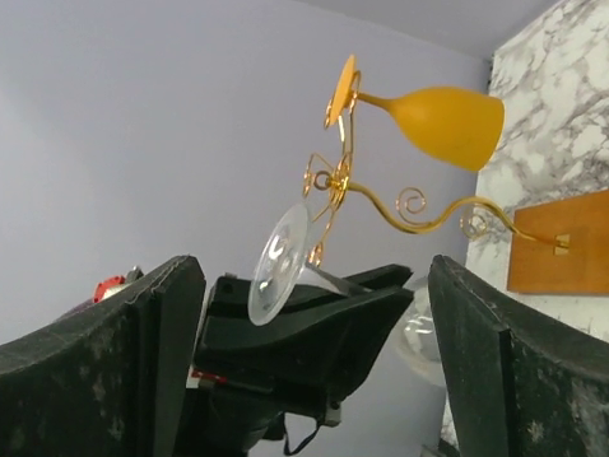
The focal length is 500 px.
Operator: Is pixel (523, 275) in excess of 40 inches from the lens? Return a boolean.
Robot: false
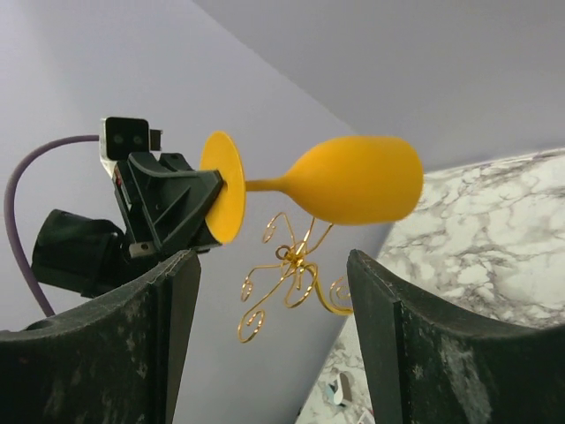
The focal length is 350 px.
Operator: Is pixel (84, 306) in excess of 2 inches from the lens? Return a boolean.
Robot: true
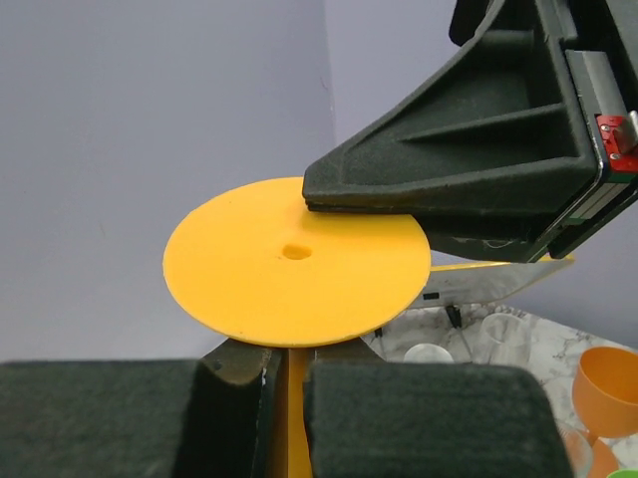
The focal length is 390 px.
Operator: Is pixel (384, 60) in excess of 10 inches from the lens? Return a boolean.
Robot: true
